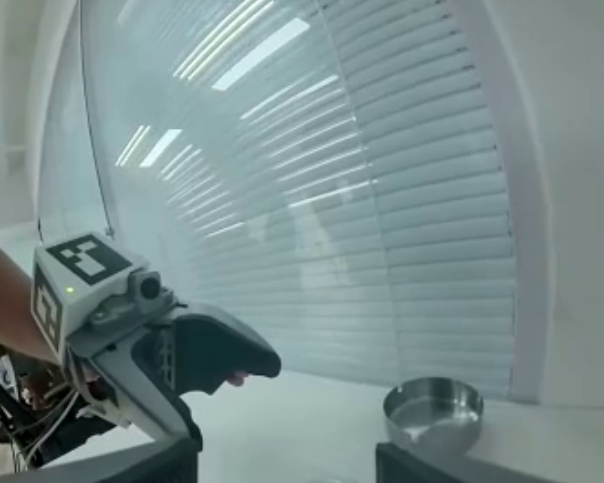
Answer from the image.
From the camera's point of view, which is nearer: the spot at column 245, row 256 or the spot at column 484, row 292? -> spot at column 484, row 292
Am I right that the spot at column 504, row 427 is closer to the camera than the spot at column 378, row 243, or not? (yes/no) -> yes
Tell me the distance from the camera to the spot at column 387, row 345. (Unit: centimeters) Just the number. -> 36.6
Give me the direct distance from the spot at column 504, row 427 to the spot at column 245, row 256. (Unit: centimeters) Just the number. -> 45.5
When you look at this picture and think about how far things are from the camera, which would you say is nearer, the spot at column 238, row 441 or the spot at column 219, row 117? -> spot at column 238, row 441
